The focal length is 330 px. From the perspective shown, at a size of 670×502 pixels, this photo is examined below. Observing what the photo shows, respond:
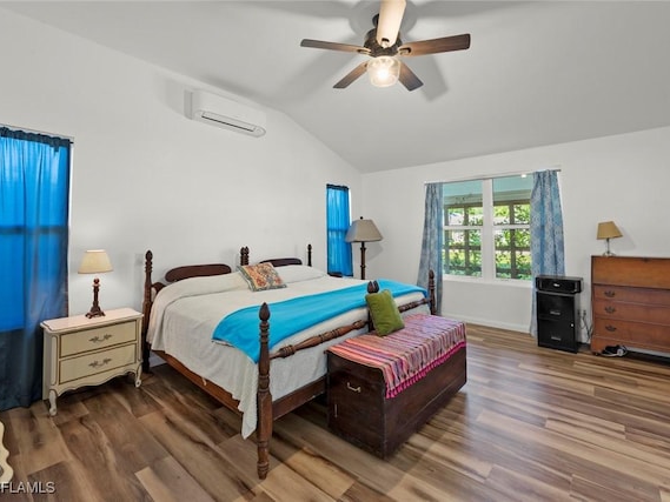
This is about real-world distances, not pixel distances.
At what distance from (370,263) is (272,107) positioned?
3008 millimetres

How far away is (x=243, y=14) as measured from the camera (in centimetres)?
270

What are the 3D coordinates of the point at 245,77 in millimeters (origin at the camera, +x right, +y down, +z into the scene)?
(-957, -1882, 3577)

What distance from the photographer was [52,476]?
1.89 meters

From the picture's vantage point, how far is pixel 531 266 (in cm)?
413

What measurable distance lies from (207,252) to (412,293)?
7.66 ft

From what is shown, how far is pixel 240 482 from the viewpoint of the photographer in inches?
71.3

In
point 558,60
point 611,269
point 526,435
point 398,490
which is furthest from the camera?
point 611,269

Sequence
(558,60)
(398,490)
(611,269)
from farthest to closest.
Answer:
(611,269) → (558,60) → (398,490)

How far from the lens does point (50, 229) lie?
2.81 m

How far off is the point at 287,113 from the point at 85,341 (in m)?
3.45

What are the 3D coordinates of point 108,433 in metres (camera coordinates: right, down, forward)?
(-1.52, 1.24, 2.29)

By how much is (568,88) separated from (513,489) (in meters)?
3.42

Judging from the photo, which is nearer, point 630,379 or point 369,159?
point 630,379

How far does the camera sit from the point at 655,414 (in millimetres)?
2272

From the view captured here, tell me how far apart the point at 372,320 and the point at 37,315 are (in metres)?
2.70

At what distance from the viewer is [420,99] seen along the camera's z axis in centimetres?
365

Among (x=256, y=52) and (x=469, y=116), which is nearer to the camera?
(x=256, y=52)

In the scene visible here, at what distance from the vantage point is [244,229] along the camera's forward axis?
413 centimetres

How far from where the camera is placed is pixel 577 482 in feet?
5.56

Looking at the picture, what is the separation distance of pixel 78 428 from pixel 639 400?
4191mm

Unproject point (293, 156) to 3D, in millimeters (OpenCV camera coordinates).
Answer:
(-573, -1336, 4660)

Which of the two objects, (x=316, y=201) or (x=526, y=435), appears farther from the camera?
(x=316, y=201)
